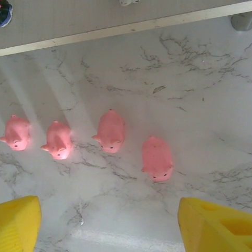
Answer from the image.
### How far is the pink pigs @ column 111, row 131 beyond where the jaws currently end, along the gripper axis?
Something like 5.3 in.

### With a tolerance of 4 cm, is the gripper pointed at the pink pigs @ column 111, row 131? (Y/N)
Y

